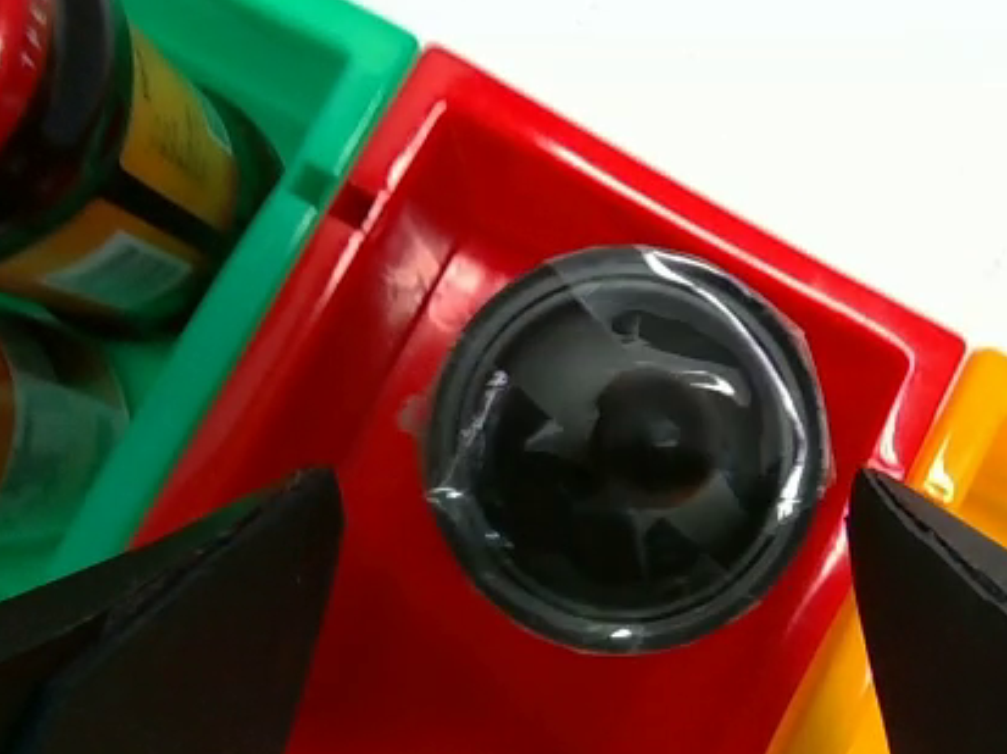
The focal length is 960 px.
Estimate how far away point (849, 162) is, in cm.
26.7
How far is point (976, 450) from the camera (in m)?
0.180
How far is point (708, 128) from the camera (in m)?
0.265
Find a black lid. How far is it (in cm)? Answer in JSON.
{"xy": [627, 457], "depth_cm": 13.7}
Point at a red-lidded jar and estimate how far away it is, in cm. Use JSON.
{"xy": [37, 162], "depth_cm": 13.2}
